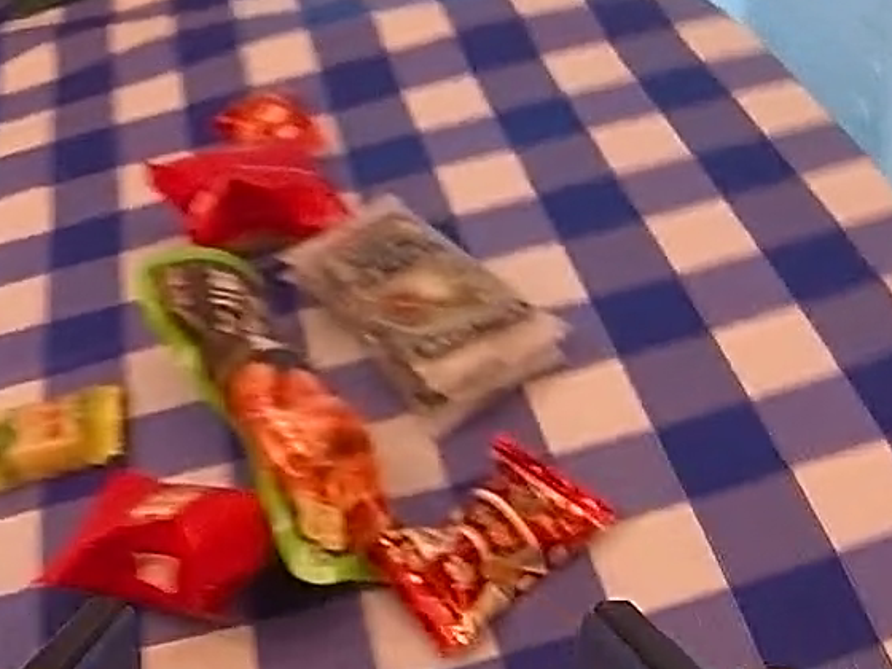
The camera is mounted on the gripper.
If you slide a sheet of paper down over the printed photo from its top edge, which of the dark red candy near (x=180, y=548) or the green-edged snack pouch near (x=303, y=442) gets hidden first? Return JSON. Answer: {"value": "the green-edged snack pouch"}
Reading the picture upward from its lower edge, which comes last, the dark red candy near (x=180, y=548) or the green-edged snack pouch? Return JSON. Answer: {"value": "the green-edged snack pouch"}
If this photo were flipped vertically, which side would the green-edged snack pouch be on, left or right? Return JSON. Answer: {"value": "left"}
